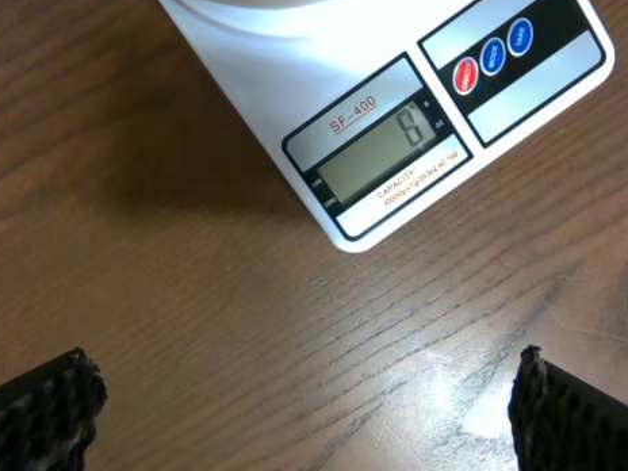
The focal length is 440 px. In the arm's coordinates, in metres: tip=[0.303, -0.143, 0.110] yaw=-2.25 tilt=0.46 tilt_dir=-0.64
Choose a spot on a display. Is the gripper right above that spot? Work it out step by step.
Display: pixel (401, 137)
Going straight down, the gripper lands at: (312, 297)
Gap right in the image: about 0.039 m
Gap up in the image: about 0.075 m
Image right, in the arm's axes = (cos(yaw), sin(yaw)) = (cos(-2.25), sin(-2.25)) = (-0.628, -0.778)
Image up, in the arm's axes = (-sin(yaw), cos(yaw)) = (0.778, -0.628)
Move = gap right * image right + gap up * image up = 0.039 * (-0.628, -0.778) + 0.075 * (0.778, -0.628) = (0.034, -0.077) m
New position = tip + move = (0.303, -0.143) + (0.034, -0.077) = (0.337, -0.220) m
Distance to move = sqrt(0.034^2 + (-0.077)^2) = 0.084 m
Lined up (within 0.02 m)? 0.084 >= 0.02, so no
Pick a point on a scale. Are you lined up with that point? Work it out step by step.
Scale: pixel (389, 83)
Going straight down, the gripper lands at: (312, 297)
Gap right in the image: about 0.032 m
Gap up in the image: about 0.097 m
Image right, in the arm's axes = (cos(yaw), sin(yaw)) = (cos(-2.25), sin(-2.25)) = (-0.628, -0.778)
Image up, in the arm's axes = (-sin(yaw), cos(yaw)) = (0.778, -0.628)
Move = gap right * image right + gap up * image up = 0.032 * (-0.628, -0.778) + 0.097 * (0.778, -0.628) = (0.055, -0.086) m
New position = tip + move = (0.303, -0.143) + (0.055, -0.086) = (0.358, -0.229) m
Distance to move = sqrt(0.055^2 + (-0.086)^2) = 0.102 m
Lined up (within 0.02 m)? 0.102 >= 0.02, so no
